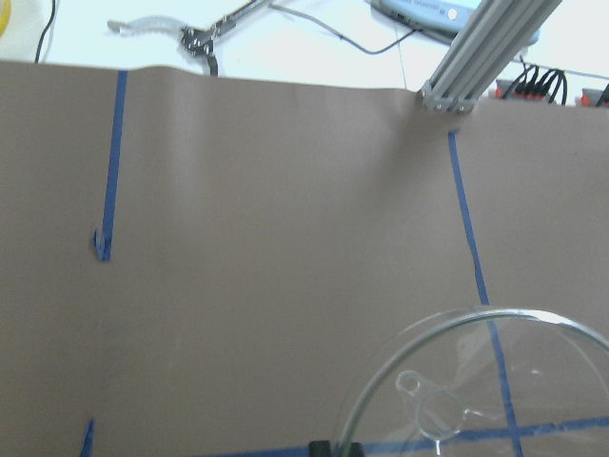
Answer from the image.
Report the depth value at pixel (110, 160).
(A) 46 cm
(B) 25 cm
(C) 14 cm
A
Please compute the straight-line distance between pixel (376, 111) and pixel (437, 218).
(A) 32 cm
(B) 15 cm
B
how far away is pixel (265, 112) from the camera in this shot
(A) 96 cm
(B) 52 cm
B
